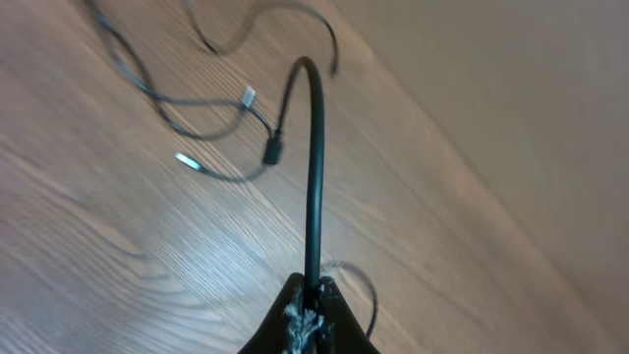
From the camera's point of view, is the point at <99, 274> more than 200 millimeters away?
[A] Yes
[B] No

[A] Yes

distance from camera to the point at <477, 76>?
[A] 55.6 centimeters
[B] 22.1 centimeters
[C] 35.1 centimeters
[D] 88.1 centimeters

[A] 55.6 centimeters

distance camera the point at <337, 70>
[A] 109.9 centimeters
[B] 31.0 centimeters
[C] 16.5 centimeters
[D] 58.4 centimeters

[D] 58.4 centimeters

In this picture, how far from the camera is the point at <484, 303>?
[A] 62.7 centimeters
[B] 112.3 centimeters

[A] 62.7 centimeters

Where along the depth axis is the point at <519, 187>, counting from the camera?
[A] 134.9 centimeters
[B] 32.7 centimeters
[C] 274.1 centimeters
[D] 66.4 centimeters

[D] 66.4 centimeters

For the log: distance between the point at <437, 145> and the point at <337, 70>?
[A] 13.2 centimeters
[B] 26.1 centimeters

[B] 26.1 centimeters

